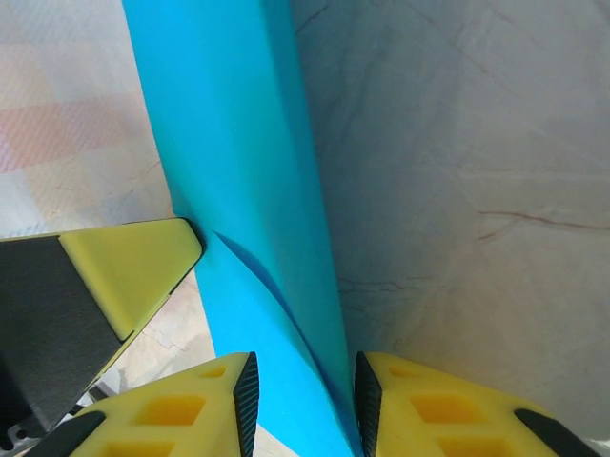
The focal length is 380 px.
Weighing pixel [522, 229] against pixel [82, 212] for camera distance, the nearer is pixel [522, 229].
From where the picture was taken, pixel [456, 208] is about 2.7 inches away.
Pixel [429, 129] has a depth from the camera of 2.6 inches.
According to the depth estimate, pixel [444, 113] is 2.5 inches from the camera.
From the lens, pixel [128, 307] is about 4.3 inches away.
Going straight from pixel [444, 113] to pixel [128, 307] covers 3.8 inches.
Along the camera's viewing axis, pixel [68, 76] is 6.1 inches out.
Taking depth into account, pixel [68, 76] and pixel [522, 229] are 7.0 inches apart.
